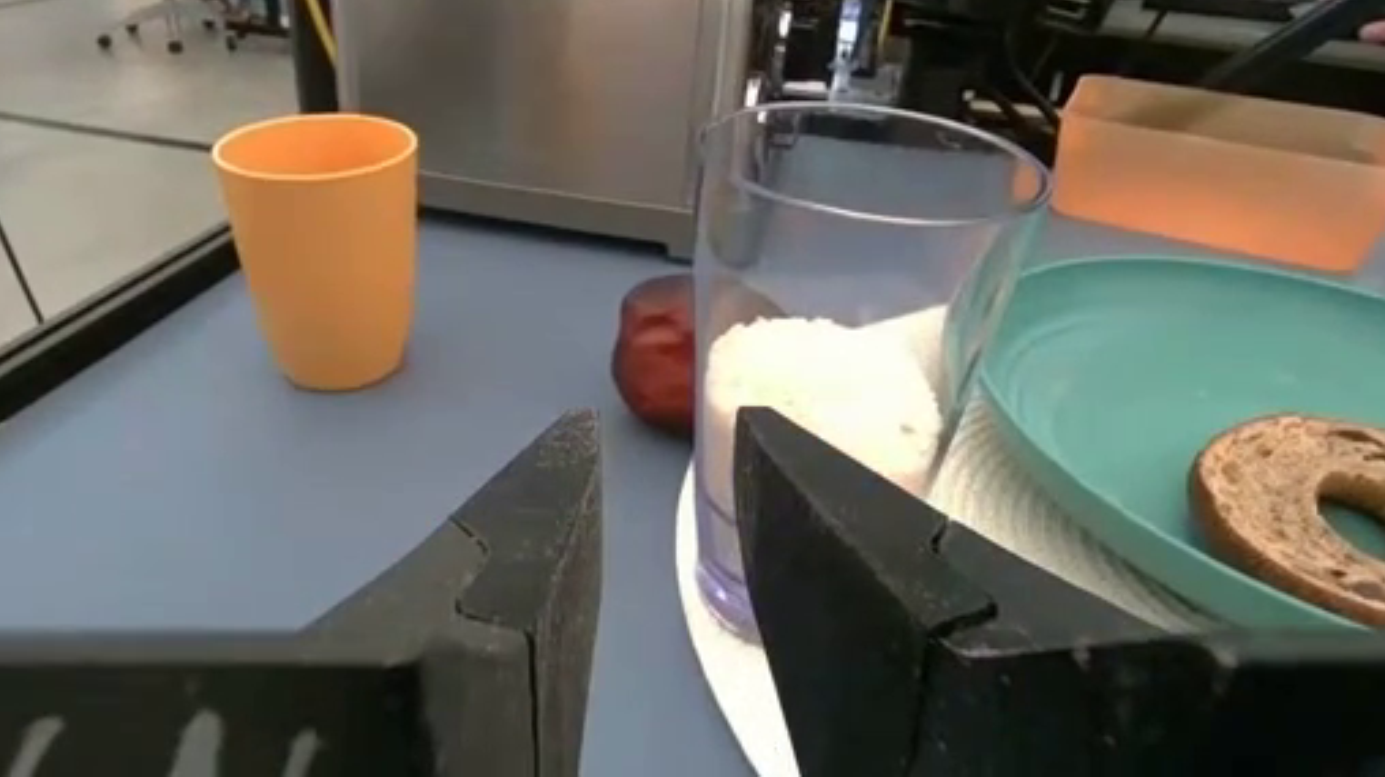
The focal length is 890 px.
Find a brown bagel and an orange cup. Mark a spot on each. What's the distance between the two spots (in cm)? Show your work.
Brown bagel: at (1293, 462), depth ≈ 31.6 cm
Orange cup: at (317, 219), depth ≈ 33.6 cm
Offset across the image ≈ 36.9 cm
Depth offset = 33.6 − 31.6 = 2.0 cm
Total distance = √(offset across the image² + depth offset²) = √(36.9² + 2.0²) = 37.0 cm
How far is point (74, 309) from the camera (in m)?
0.407
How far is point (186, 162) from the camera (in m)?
3.273
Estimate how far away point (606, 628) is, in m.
0.280
